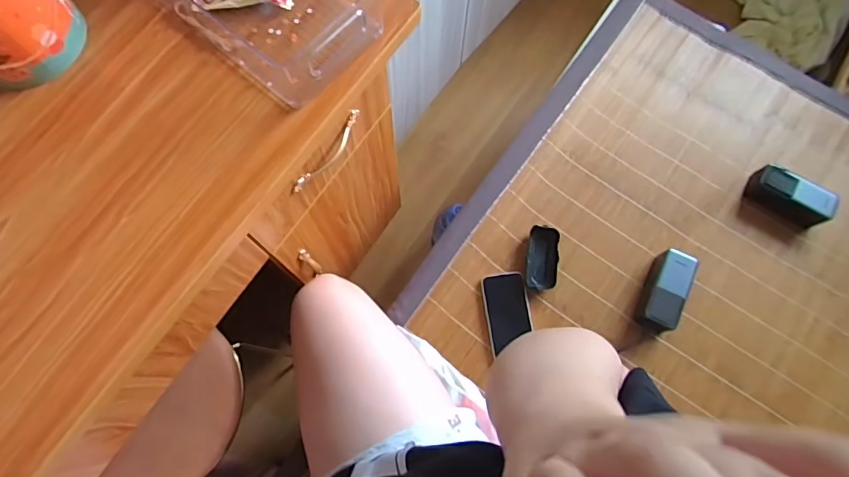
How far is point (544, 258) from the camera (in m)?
0.802
